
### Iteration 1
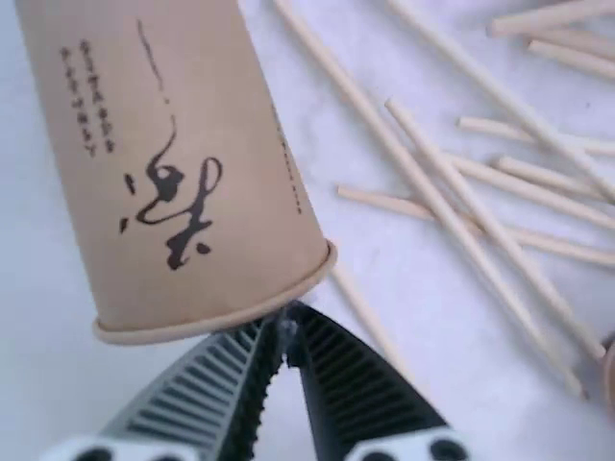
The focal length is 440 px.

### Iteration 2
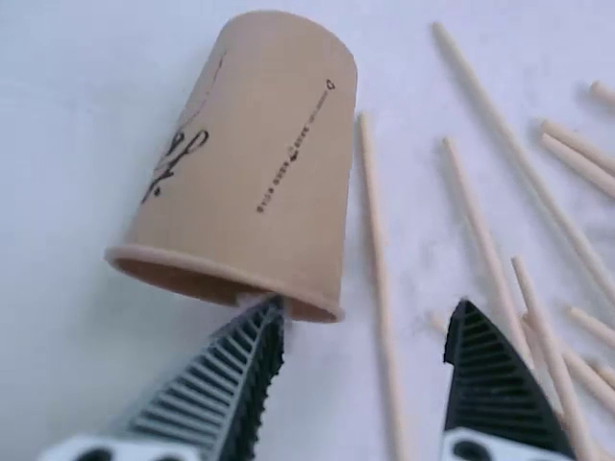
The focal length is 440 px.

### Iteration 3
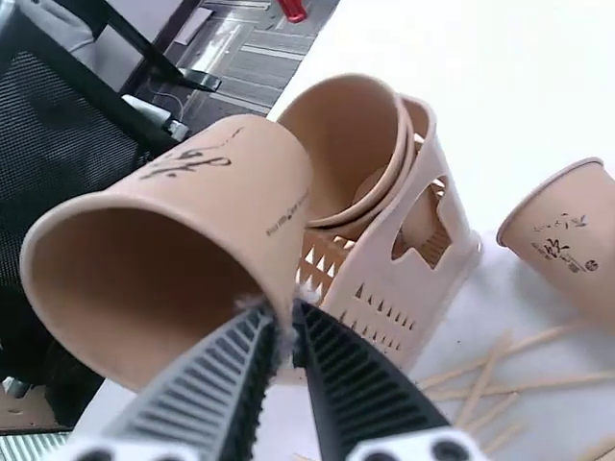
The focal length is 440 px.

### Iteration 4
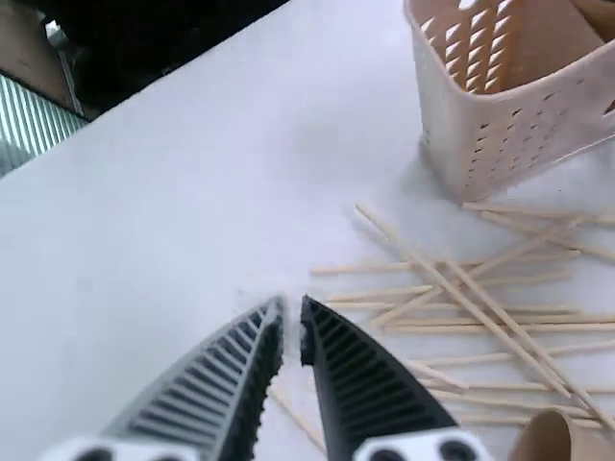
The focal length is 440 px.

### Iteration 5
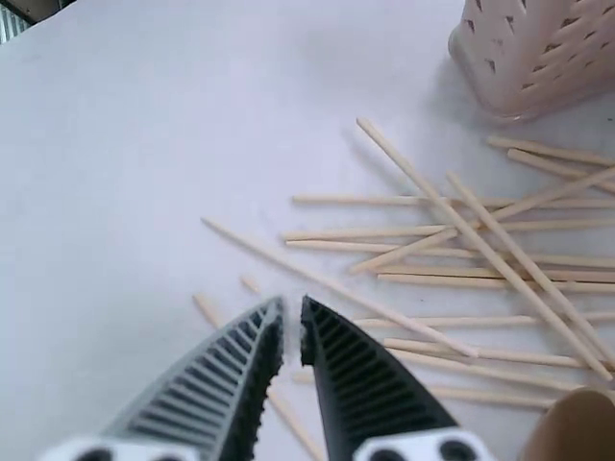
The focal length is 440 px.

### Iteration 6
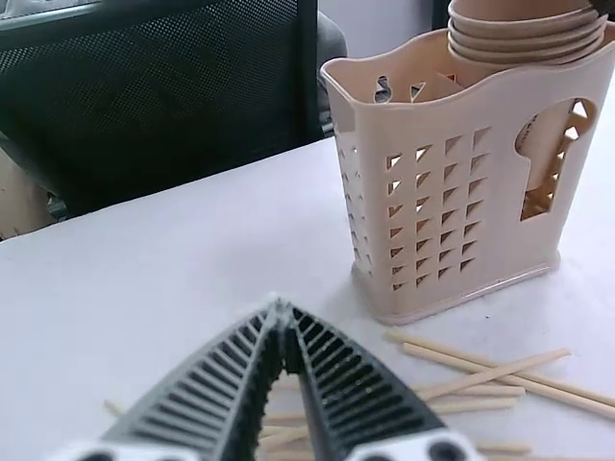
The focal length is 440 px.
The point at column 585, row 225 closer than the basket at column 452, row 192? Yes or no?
No

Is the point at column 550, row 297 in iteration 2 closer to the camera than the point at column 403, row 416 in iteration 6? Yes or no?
No

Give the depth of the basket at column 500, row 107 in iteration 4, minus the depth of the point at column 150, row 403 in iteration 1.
10.2 cm

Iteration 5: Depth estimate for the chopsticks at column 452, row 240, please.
23.4 cm

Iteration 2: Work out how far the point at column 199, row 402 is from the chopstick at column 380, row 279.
7.9 cm

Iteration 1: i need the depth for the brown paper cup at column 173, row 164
10.2 cm

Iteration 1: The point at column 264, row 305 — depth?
11.0 cm

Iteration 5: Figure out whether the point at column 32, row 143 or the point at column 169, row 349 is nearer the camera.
The point at column 169, row 349

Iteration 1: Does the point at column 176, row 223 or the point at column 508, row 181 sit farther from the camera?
The point at column 508, row 181

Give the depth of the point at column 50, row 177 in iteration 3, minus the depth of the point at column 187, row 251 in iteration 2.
41.8 cm

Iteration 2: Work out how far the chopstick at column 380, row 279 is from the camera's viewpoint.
15.0 cm

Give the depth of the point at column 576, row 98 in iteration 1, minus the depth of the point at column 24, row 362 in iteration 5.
-14.4 cm

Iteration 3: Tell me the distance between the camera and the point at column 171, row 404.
8.5 cm

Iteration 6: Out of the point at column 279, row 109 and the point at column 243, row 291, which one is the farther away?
The point at column 279, row 109

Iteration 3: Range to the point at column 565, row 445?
23.8 cm

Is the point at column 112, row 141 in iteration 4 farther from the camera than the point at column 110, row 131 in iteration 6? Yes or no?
No

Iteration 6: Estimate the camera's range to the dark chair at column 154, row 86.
52.6 cm

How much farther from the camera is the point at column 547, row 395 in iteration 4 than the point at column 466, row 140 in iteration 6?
7.2 cm

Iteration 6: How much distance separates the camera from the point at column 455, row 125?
19.7 cm

